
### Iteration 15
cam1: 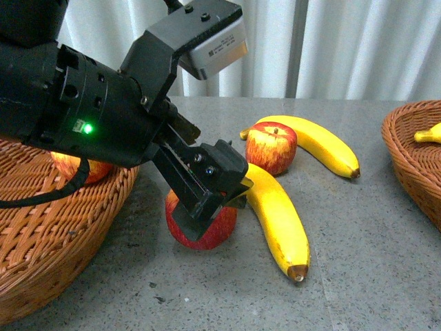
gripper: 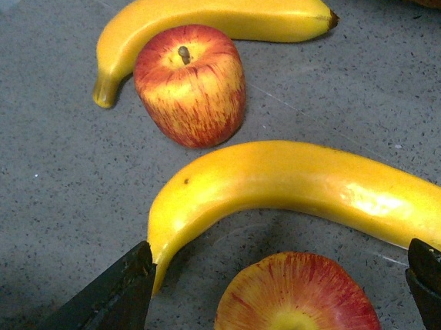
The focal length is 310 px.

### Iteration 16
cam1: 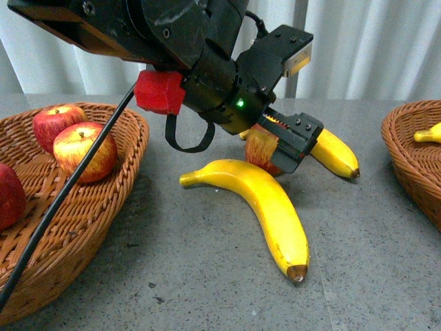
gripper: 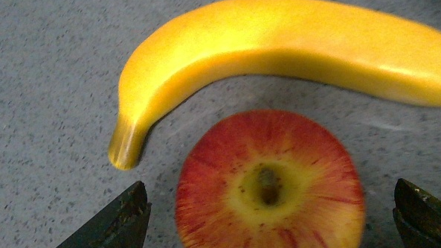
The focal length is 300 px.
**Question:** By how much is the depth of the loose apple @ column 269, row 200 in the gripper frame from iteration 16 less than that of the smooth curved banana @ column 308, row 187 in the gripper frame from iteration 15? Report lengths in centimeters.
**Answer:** 6.7 cm.

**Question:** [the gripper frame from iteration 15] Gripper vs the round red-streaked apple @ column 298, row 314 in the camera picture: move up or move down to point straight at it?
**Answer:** Down.

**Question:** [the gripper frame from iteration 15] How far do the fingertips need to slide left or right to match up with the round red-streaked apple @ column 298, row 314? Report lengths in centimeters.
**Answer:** Right: 1.1 cm.

